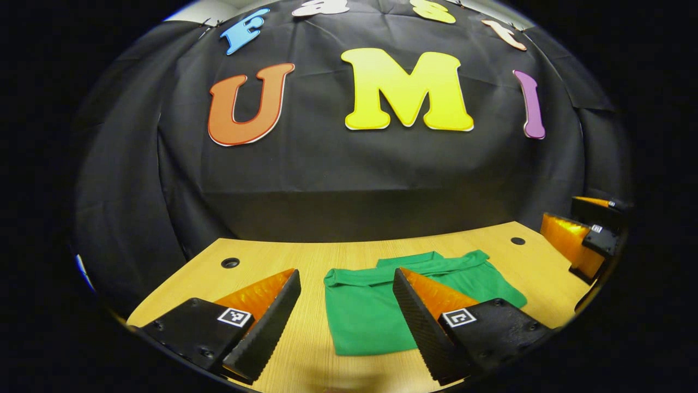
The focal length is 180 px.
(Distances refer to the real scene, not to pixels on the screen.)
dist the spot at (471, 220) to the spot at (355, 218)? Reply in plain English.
The distance from the spot at (471, 220) to the spot at (355, 218) is 35.4 centimetres.
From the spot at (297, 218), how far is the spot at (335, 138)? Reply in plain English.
The straight-line distance between the spot at (297, 218) and the spot at (335, 138) is 22.7 centimetres.
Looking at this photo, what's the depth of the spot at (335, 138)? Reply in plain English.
From the viewpoint of this photo, the spot at (335, 138) is 36.2 centimetres away.
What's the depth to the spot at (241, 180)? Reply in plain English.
The picture puts the spot at (241, 180) at a depth of 37.7 centimetres.
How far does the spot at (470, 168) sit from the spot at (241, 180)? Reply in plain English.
The distance of the spot at (241, 180) from the spot at (470, 168) is about 59.1 centimetres.
